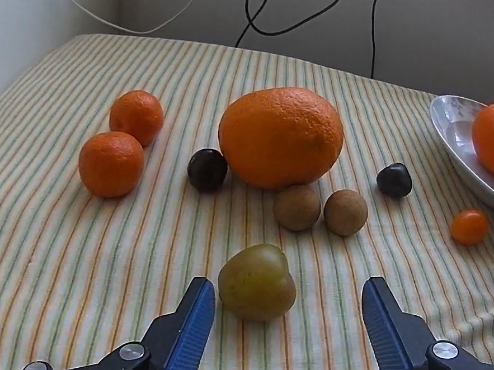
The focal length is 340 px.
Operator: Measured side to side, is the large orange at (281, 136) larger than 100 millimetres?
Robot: no
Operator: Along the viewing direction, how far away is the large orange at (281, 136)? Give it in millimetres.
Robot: 173
